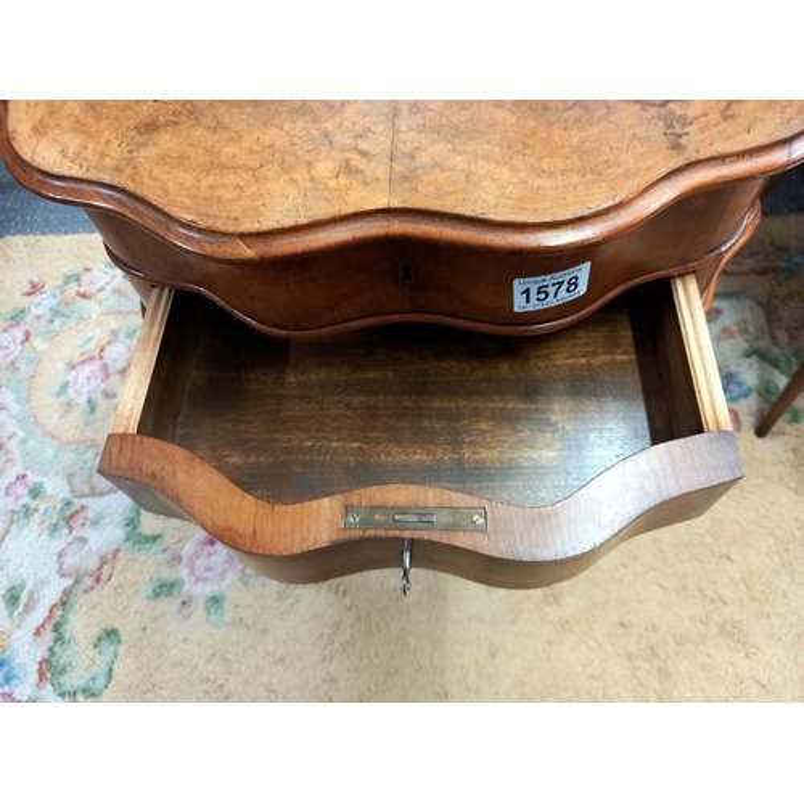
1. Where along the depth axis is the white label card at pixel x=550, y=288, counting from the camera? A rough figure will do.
Roughly 24 inches
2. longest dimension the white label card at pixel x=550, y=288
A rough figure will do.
Roughly 2 inches
